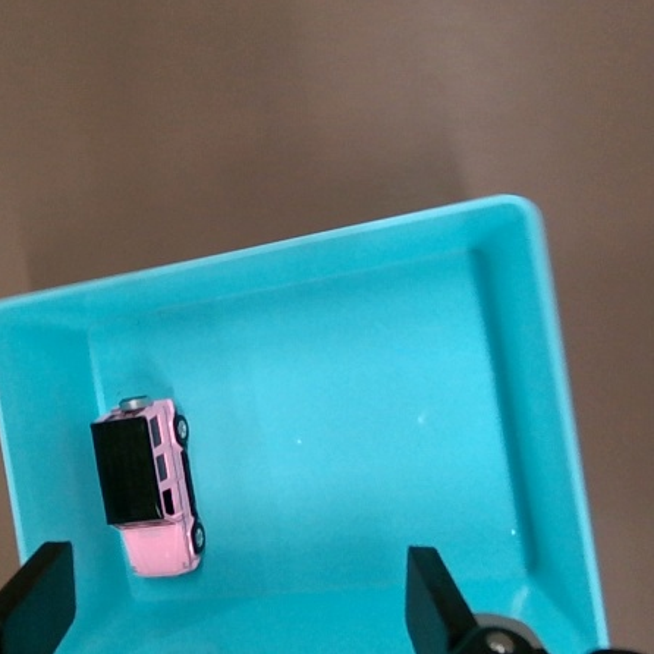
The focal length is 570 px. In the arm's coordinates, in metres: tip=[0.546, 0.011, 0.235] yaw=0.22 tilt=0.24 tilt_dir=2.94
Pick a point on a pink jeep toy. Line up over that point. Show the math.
Pink jeep toy: pixel (140, 440)
Where the gripper would land: (338, 430)
Error right in the picture ≈ -0.125 m
Error up in the picture ≈ -0.002 m
Picture right, in the arm's axes = (cos(yaw), sin(yaw)) = (cos(0.22), sin(0.22)) = (0.976, 0.218)
Picture up, in the arm's axes = (-sin(yaw), cos(yaw)) = (-0.218, 0.976)
Move = error right · picture right + error up · picture up = -0.125 · (0.976, 0.218) + (-0.002) · (-0.218, 0.976) = (-0.122, -0.029) m
Goal = tip + move = (0.546, 0.011) + (-0.122, -0.029) = (0.424, -0.018) m
Length of the move = √((-0.122)² + (-0.029)²) = 0.125 m
Lined up before moving (within 0.02 m)? 0.125 ≥ 0.02, so no
